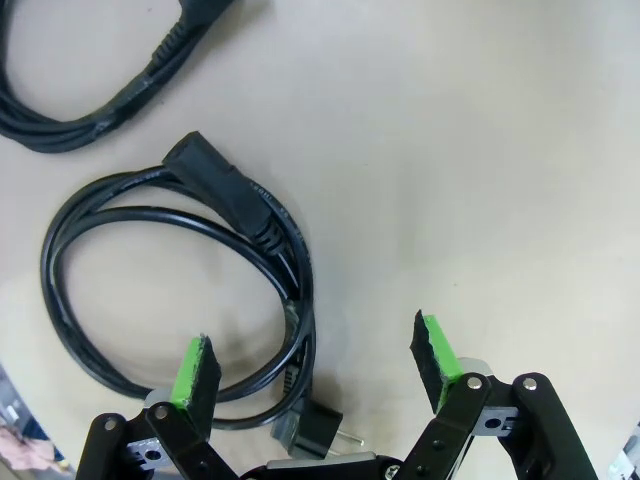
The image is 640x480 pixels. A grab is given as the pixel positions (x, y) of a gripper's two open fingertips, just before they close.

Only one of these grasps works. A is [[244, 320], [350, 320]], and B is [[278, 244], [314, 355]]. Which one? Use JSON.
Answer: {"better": "A", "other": "too_narrow"}

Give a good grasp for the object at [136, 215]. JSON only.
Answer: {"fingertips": [[145, 143], [187, 252]]}

